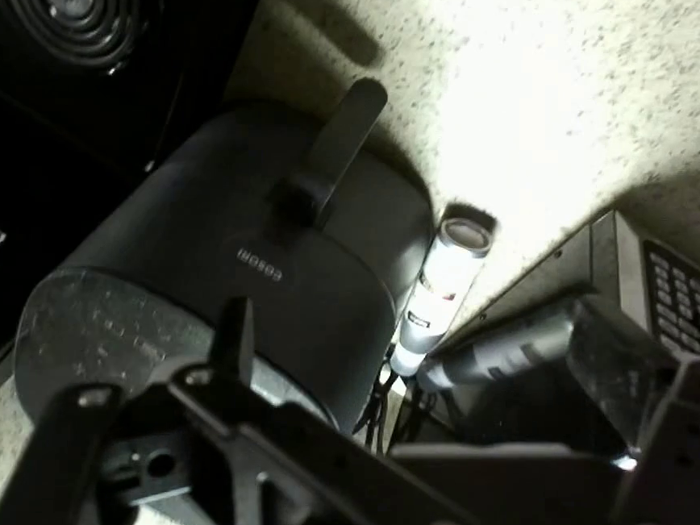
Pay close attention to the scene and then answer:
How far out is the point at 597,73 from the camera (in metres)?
0.31

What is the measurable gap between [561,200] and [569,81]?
7.4 centimetres

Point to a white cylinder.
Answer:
(433, 300)

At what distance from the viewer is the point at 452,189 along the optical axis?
38.0 cm

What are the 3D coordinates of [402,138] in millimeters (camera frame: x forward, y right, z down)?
(366, 32, -76)

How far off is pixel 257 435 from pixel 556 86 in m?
0.28

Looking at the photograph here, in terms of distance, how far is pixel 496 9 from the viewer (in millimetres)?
302

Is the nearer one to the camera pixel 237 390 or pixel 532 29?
pixel 237 390

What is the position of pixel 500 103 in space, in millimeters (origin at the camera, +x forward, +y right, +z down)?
(333, 82, -88)

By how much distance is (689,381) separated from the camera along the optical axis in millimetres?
119

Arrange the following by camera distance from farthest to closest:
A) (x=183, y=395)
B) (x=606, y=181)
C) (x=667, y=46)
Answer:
1. (x=606, y=181)
2. (x=667, y=46)
3. (x=183, y=395)

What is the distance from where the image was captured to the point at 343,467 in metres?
0.09

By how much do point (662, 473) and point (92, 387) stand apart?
0.09 meters

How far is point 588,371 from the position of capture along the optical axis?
0.517 ft

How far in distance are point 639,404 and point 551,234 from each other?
0.26 meters

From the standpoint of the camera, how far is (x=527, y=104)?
0.33 meters

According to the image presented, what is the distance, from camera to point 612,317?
0.14 meters

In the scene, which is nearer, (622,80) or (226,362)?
(226,362)
